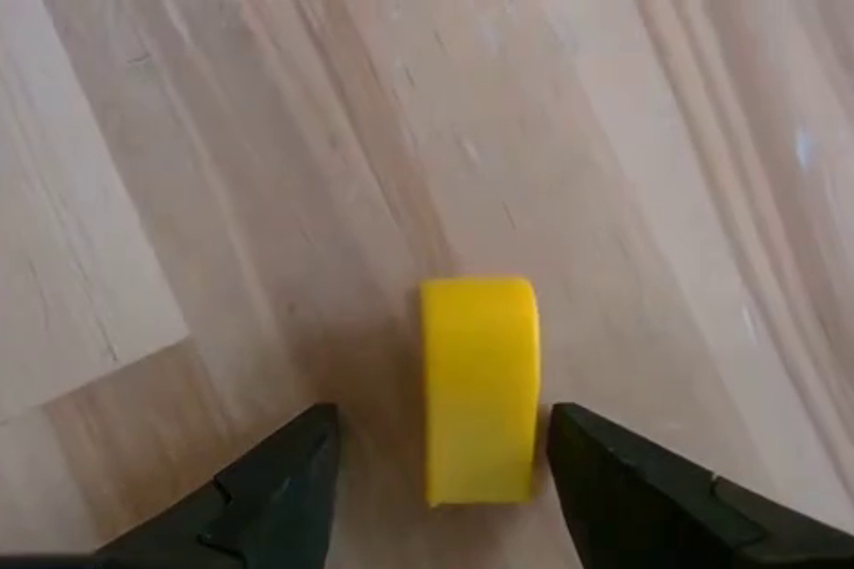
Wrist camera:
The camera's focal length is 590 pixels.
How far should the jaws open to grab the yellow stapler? 1.8 centimetres
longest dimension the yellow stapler 3.7 centimetres
